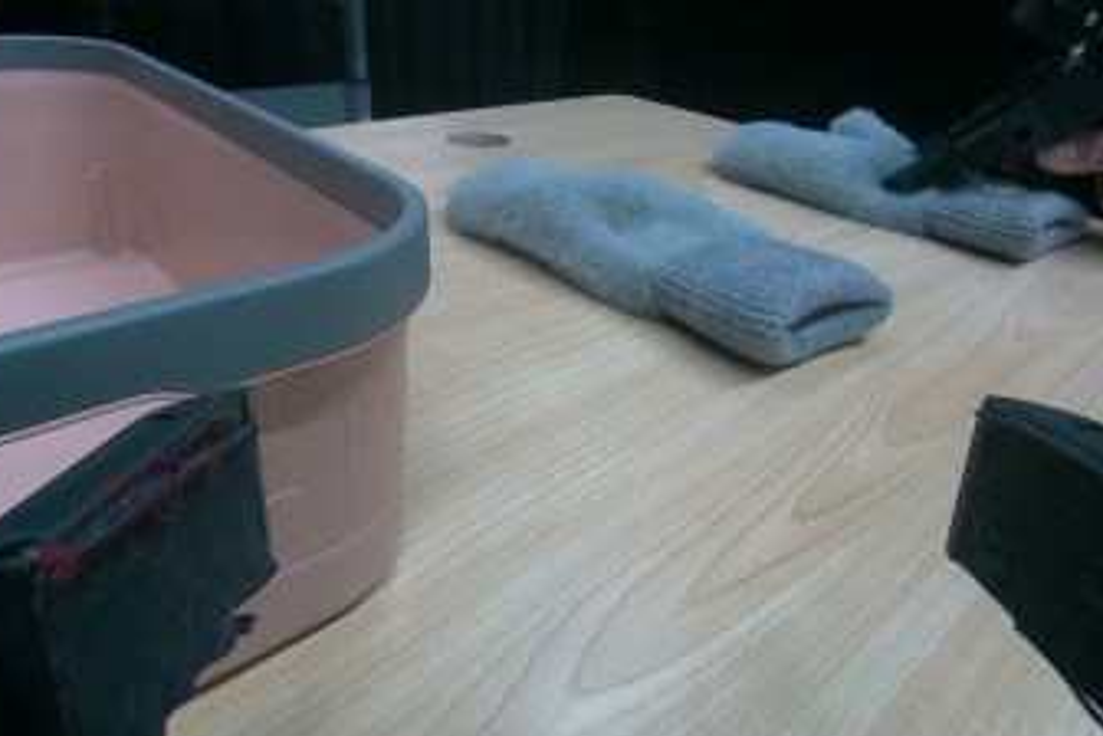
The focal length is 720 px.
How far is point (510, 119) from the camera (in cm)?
61.4
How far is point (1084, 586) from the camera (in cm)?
7.0
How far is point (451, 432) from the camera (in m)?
0.231
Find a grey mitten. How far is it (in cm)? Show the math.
Pixel: (825, 169)
Edge pixels: (742, 126), (1079, 236)
Apparent span = √((1079 − 742)² + (236 − 126)²) = 354 px
Actual span ≈ 21.3 cm
Distance from the camera = focal length × actual span / apparent span = 720 × 21.3 / 354 = 43.3 cm
